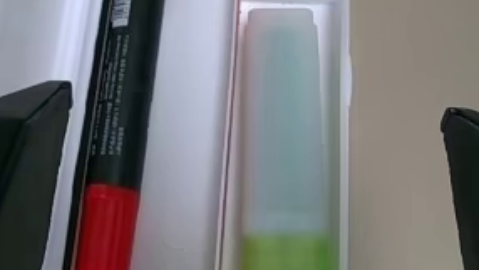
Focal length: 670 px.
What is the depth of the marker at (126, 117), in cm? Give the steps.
Real size ~ 1.8 cm
Endpoints: (93, 113), (148, 120)
Size in pixels = sqrt((148 - 93)**2 + (120 - 113)**2) = 55 px
Distance = focal length * real size / size in pixels = 670 * 1.8 / 55 = 21.9 cm
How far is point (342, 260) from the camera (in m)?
0.203
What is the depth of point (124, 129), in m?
0.215
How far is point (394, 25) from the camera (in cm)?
23.5
